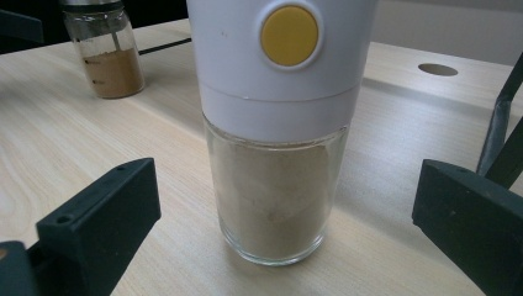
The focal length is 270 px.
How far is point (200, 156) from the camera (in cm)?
30.5
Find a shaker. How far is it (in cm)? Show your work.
Pixel: (96, 21)
Endpoints: (78, 52), (133, 39)
Size in pixels = sqrt((133 - 78)**2 + (52 - 39)**2) = 57 px
True size ~ 7.8 cm
Distance = focal length * true size / size in pixels = 270 * 7.8 / 57 = 36.9 cm
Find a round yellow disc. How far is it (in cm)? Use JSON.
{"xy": [289, 30], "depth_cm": 9.6}
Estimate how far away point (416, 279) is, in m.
0.19
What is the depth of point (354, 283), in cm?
18.6
